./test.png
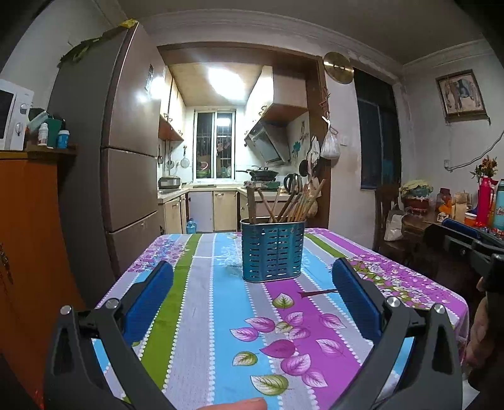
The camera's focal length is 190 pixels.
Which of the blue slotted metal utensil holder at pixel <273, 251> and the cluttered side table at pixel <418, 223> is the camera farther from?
Measured from the camera, the farther of the blue slotted metal utensil holder at pixel <273, 251> and the cluttered side table at pixel <418, 223> is the cluttered side table.
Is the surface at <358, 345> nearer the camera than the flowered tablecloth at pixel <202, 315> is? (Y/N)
Y
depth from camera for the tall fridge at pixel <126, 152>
Relative to the camera, the tall fridge at pixel <126, 152> sits at a depth of 0.73 meters.
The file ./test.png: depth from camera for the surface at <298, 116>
The distance between the lens and the surface at <298, 116> is 1.95 meters.
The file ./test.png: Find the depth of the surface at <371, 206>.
The depth of the surface at <371, 206> is 1.64 meters.
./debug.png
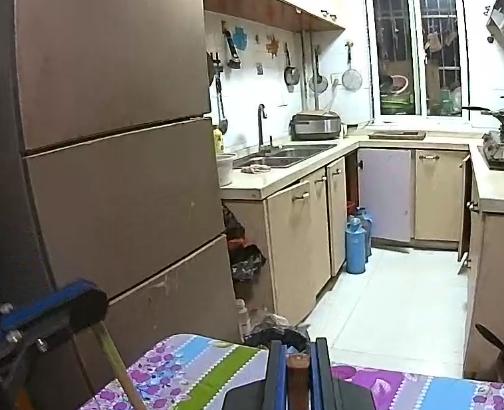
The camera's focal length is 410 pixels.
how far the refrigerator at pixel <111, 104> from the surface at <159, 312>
Going straight from the refrigerator at pixel <111, 104> to the surface at <159, 312> covers 0.51 meters.
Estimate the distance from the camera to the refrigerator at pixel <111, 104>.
The camera's distance to the refrigerator at pixel <111, 104> comes out to 0.83 meters.
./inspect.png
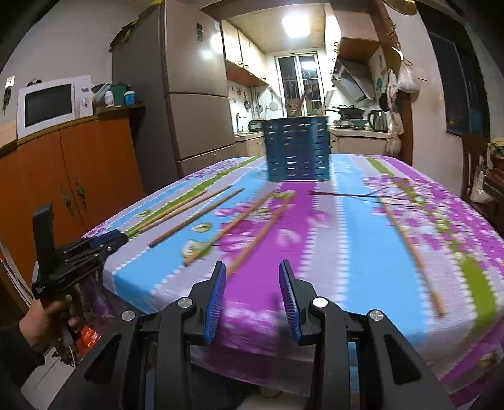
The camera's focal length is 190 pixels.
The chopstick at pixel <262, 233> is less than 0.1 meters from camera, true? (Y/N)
N
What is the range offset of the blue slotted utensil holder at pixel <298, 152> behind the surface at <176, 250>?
The additional distance from the camera to the blue slotted utensil holder at pixel <298, 152>, beyond the surface at <176, 250>, is 0.16 meters.
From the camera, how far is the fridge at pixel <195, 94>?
Along the camera's viewing axis, the fridge at pixel <195, 94> is 0.88 meters out.
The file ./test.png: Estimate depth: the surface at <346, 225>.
From where the picture was taken, the surface at <346, 225> is about 1.60 meters away.
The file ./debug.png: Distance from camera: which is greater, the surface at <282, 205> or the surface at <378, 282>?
Of the surface at <282, 205> and the surface at <378, 282>, the camera is farther from the surface at <378, 282>.
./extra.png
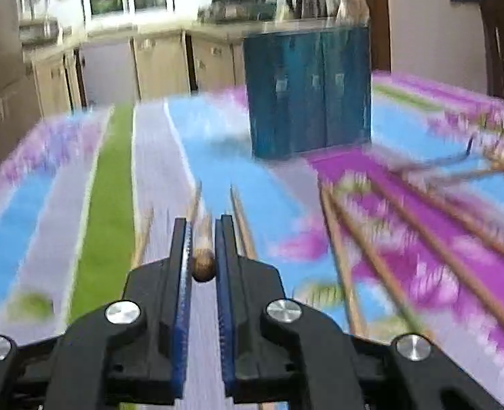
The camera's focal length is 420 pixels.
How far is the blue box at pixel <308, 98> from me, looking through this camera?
The range from the camera to the blue box at pixel <308, 98> is 0.42 meters.
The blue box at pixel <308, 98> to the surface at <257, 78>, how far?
The distance of the blue box at pixel <308, 98> from the surface at <257, 78> is about 0.06 meters.
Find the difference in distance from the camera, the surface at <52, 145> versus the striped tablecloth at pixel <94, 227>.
Along the optical axis, the surface at <52, 145> lies beyond the striped tablecloth at pixel <94, 227> by 0.25 meters.
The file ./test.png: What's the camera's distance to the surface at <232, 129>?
The range from the camera to the surface at <232, 129> is 3.47 meters.
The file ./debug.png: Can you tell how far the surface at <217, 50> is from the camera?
Seen from the camera, the surface at <217, 50> lies at a depth of 2.22 meters.
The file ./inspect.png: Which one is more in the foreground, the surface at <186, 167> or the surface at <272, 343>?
Between the surface at <186, 167> and the surface at <272, 343>, the one that comes first in depth is the surface at <272, 343>.
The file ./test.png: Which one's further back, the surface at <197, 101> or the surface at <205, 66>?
Between the surface at <197, 101> and the surface at <205, 66>, the greater distance from the camera belongs to the surface at <197, 101>.
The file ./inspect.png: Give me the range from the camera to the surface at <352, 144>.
From where the picture was taken, the surface at <352, 144> is about 1.37 meters away.
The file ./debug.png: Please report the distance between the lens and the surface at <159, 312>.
The surface at <159, 312> sits 0.97 meters from the camera.
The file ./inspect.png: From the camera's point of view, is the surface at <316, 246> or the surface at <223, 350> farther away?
Between the surface at <223, 350> and the surface at <316, 246>, the object deeper in the scene is the surface at <316, 246>.
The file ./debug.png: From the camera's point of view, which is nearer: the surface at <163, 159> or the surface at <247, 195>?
In the comparison between the surface at <163, 159> and the surface at <247, 195>, the closer to the camera is the surface at <163, 159>.
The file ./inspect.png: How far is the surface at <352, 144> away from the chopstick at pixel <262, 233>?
The straight-line distance between the surface at <352, 144> and the chopstick at pixel <262, 233> is 1.53 meters.
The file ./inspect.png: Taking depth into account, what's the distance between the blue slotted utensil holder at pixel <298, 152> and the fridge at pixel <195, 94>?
The 3D distance between the blue slotted utensil holder at pixel <298, 152> and the fridge at pixel <195, 94> comes to 0.82 meters.
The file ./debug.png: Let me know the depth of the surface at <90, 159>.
The z-distance from the camera to the surface at <90, 159> is 0.80 meters.
